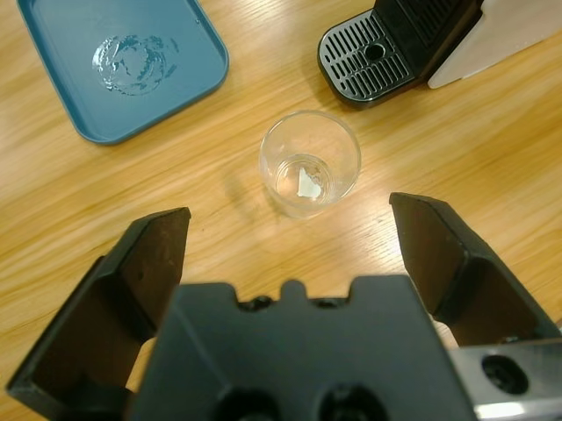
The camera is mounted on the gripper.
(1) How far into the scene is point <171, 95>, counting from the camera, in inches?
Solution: About 10.5in
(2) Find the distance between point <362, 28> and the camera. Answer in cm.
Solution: About 25.2cm
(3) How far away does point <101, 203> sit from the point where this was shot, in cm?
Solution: About 25.9cm
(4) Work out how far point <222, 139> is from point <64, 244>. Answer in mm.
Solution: About 188mm
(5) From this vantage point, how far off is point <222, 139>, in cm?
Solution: About 26.7cm
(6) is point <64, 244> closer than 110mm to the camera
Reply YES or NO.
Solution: NO
